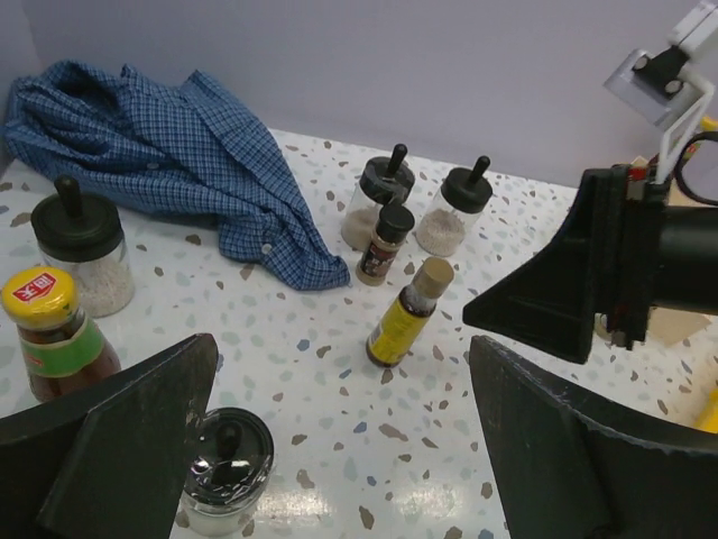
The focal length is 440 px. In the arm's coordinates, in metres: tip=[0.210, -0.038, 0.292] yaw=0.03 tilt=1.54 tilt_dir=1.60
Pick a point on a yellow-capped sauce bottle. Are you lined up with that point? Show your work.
Yellow-capped sauce bottle: at (393, 337)
Where the gripper would land if it went straight down: (259, 518)
Error right in the picture ≈ 0.103 m
Error up in the picture ≈ 0.154 m
Picture right, in the arm's axes = (cos(yaw), sin(yaw)) = (cos(0.03), sin(0.03)) = (1.000, 0.030)
Picture up, in the arm's axes = (-sin(yaw), cos(yaw)) = (-0.030, 1.000)
Move = error right × picture right + error up × picture up = 0.103 × (1.000, 0.030) + 0.154 × (-0.030, 1.000) = (0.098, 0.157) m
New position = tip + move = (0.210, -0.038) + (0.098, 0.157) = (0.308, 0.119) m
Distance to move = √(0.098² + 0.157²) = 0.185 m
Lined up (within 0.02 m)? 0.185 ≥ 0.02, so no
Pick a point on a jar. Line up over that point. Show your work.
Jar: at (68, 354)
Where the gripper would land if it went straight down: (259, 518)
Error right in the picture ≈ -0.132 m
Error up in the picture ≈ 0.051 m
Picture right, in the arm's axes = (cos(yaw), sin(yaw)) = (cos(0.03), sin(0.03)) = (1.000, 0.030)
Picture up, in the arm's axes = (-sin(yaw), cos(yaw)) = (-0.030, 1.000)
Move = error right × picture right + error up × picture up = -0.132 × (1.000, 0.030) + 0.051 × (-0.030, 1.000) = (-0.134, 0.047) m
New position = tip + move = (0.210, -0.038) + (-0.134, 0.047) = (0.076, 0.009) m
Distance to move = √((-0.134)² + 0.047²) = 0.142 m
Lined up already (within 0.02 m)? 0.142 ≥ 0.02, so no
